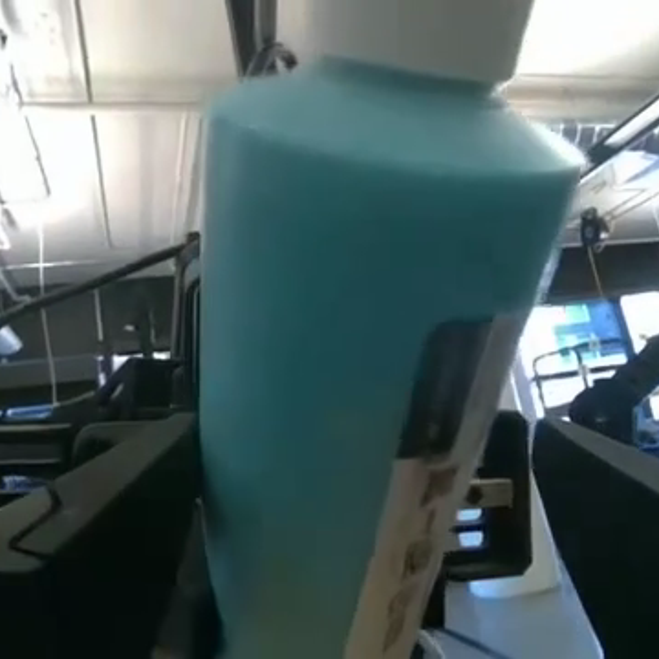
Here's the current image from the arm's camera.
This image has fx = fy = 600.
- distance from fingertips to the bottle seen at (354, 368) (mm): 40
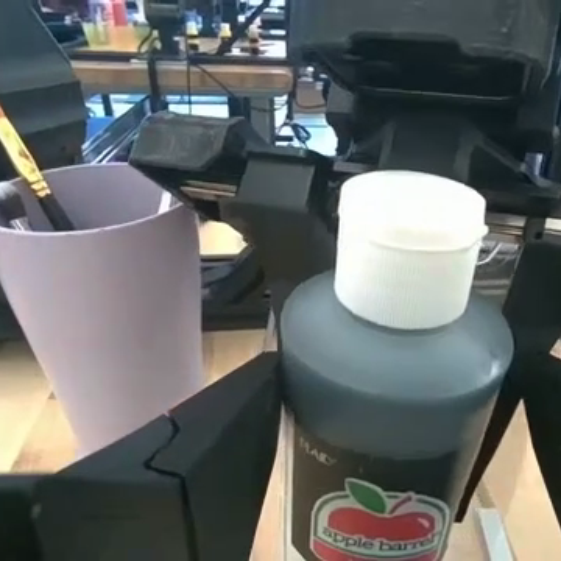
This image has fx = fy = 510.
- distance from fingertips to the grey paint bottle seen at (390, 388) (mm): 27
